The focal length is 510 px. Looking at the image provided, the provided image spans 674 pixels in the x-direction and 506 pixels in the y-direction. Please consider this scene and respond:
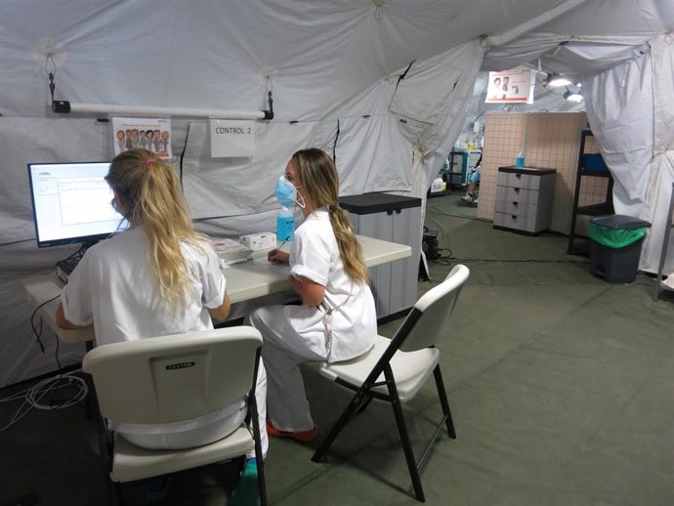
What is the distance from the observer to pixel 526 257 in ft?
16.4

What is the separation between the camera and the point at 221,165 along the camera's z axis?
9.23ft

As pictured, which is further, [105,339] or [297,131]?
[297,131]

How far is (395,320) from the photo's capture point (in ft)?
11.3

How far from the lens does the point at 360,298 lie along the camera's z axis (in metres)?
1.94

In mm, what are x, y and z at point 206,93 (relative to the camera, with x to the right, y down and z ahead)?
(-673, -825, 2617)

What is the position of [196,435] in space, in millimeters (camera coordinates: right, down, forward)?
(-386, 501, 1395)

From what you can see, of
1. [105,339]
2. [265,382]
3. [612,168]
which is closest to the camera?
[105,339]

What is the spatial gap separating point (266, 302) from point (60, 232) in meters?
1.22

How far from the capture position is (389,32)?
3055 millimetres

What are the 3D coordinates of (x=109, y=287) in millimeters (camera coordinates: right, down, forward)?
(-592, 90, 1320)

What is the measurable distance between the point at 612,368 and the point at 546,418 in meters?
0.73

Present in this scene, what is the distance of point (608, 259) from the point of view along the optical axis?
13.7 feet

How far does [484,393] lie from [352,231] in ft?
3.97

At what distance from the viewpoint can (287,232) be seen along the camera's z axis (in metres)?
2.68

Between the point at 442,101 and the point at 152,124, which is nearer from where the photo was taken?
the point at 152,124

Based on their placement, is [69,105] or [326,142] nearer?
[69,105]

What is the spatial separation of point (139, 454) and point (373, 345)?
0.96m

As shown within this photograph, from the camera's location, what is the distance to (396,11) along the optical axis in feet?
9.49

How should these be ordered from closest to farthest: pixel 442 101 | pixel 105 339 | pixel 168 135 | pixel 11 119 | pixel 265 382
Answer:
pixel 105 339 < pixel 265 382 < pixel 11 119 < pixel 168 135 < pixel 442 101

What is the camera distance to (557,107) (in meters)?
9.02

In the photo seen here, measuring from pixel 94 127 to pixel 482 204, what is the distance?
17.1ft

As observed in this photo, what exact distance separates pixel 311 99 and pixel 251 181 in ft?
2.07
